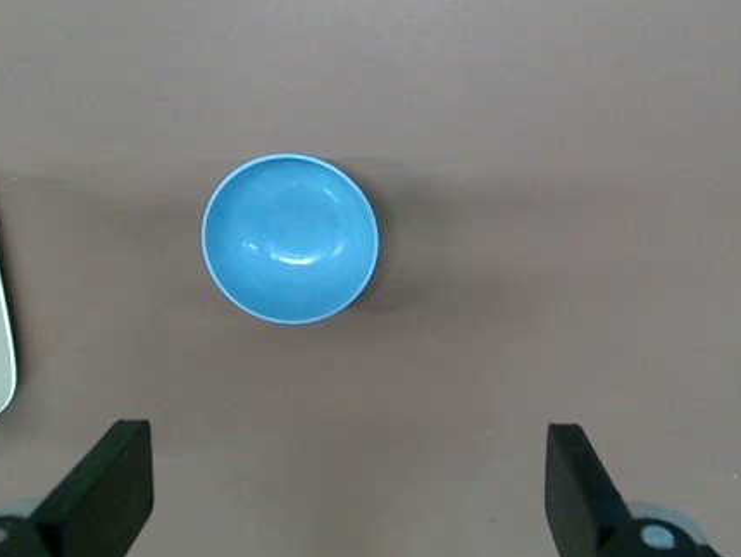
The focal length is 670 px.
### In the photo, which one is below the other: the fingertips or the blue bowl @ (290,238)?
The fingertips appear below the blue bowl @ (290,238) in the photo.

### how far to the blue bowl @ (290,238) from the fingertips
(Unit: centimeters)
40.4 centimeters in a straight line.

